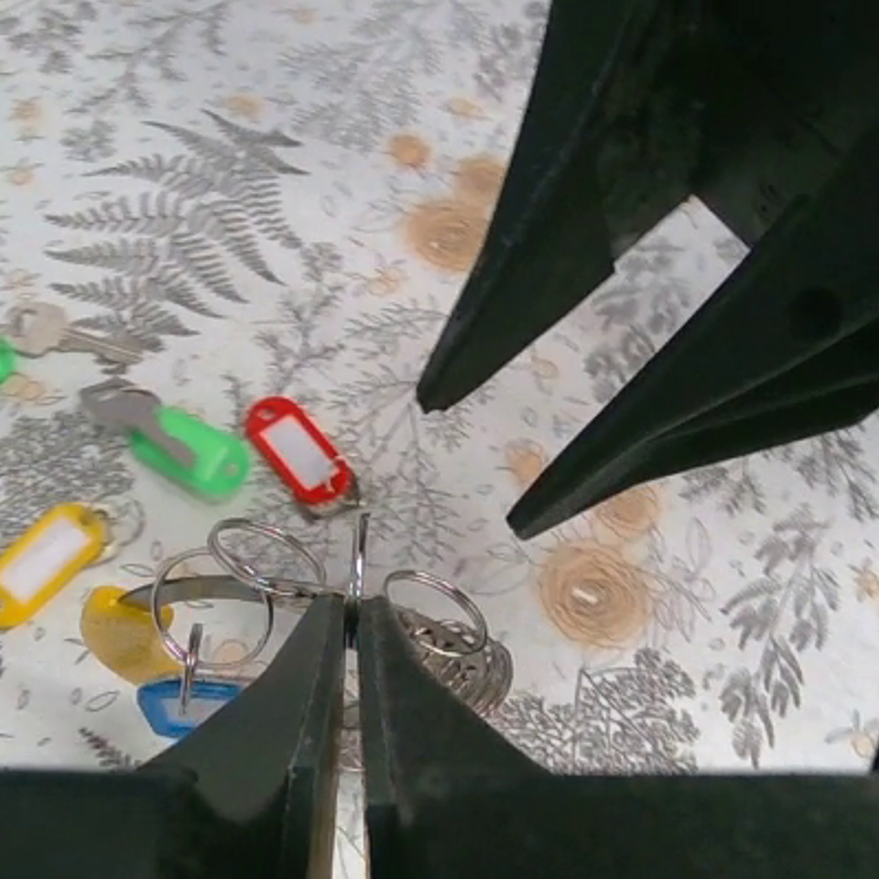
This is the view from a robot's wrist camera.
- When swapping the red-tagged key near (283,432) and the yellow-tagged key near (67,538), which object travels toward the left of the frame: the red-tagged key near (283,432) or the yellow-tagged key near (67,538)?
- The red-tagged key
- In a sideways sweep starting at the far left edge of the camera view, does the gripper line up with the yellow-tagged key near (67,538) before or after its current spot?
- Before
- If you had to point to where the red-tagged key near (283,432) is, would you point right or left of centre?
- Left
